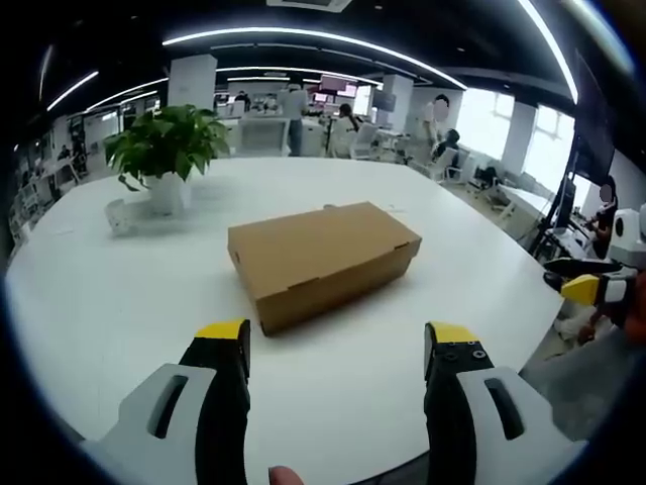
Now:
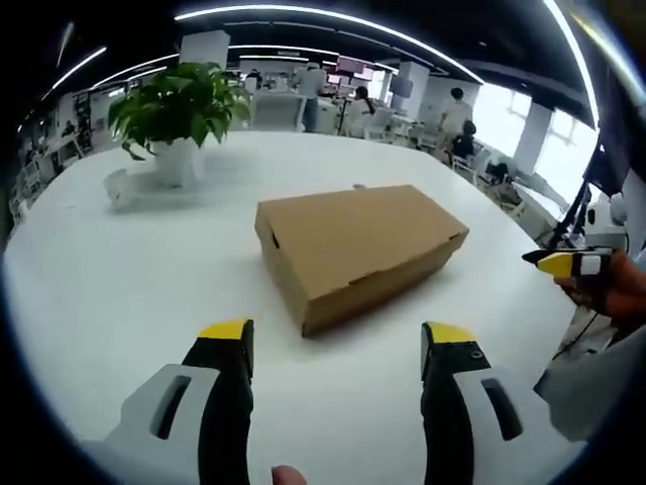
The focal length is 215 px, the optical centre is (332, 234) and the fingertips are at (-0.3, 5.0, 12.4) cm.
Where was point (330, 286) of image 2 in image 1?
[275, 290]
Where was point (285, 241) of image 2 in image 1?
[245, 258]
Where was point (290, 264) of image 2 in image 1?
[246, 275]
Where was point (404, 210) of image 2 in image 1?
[358, 225]
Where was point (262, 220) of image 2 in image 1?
[231, 242]
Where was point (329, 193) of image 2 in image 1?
[297, 214]
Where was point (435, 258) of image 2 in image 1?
[387, 264]
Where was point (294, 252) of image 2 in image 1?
[252, 266]
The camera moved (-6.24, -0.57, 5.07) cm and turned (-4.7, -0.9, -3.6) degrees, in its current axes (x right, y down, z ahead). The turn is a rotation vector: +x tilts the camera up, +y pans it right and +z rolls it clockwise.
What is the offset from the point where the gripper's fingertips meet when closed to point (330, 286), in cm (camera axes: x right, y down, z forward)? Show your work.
Match in image 1: (275, 290)
Lens distortion: too large to triangulate
Estimated depth ≈ 18.3 cm
Right of the camera = (x − centre x) × depth / focal length = (330 − 332) × 18.3 / 215 = -0.2 cm
Down from the camera = (y − centre y) × depth / focal length = (286 − 234) × 18.3 / 215 = 4.4 cm
Offset = (right, down, depth) − fingertips = (-0.2, 4.4, 18.3) − (-0.3, 5.0, 12.4) = (0.1, -0.6, 5.9) cm
Between the fingers? no
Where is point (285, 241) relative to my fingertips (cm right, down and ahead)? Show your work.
Match in image 1: (245, 258)
Lens distortion: too large to triangulate
Estimated depth ≈ 21.6 cm
Right of the camera = (x − centre x) × depth / focal length = (285 − 332) × 21.6 / 215 = -4.7 cm
Down from the camera = (y − centre y) × depth / focal length = (241 − 234) × 21.6 / 215 = 0.7 cm
Offset = (right, down, depth) − fingertips = (-4.7, 0.7, 21.6) − (-0.3, 5.0, 12.4) = (-4.4, -4.3, 9.2) cm
Between the fingers? no
